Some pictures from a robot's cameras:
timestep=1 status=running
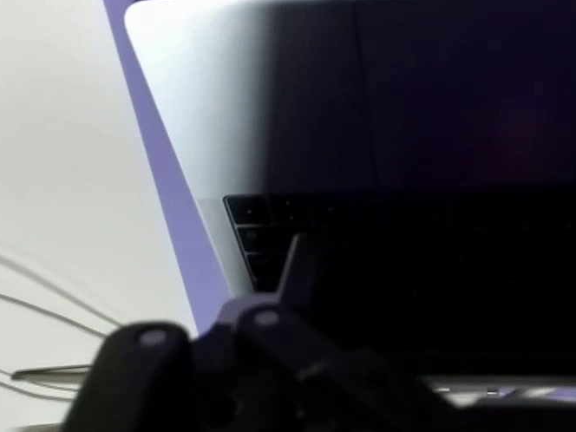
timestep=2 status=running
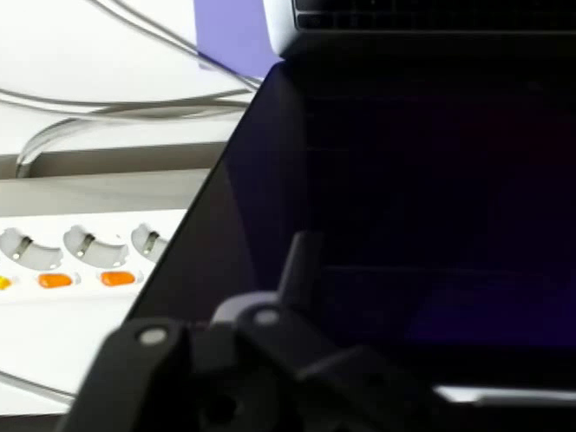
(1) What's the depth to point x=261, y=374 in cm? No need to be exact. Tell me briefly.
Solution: Roughly 11 centimetres from the viewpoint.
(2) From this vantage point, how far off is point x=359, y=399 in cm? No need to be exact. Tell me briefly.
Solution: Around 9 centimetres.
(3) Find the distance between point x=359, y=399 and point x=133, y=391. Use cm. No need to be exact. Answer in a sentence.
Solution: It comes to 3 centimetres.
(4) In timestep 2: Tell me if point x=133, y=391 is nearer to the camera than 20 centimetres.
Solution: Yep.
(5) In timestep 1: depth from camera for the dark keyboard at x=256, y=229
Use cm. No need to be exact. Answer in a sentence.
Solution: I'd estimate 31 centimetres.
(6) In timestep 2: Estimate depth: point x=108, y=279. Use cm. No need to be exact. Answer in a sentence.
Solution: The depth is 42 centimetres.
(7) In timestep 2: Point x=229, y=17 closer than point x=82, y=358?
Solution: Yep.
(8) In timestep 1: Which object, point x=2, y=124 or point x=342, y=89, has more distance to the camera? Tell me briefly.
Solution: Looks like point x=2, y=124.
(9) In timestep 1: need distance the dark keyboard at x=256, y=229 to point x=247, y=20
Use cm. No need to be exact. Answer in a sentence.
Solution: It's about 11 centimetres.
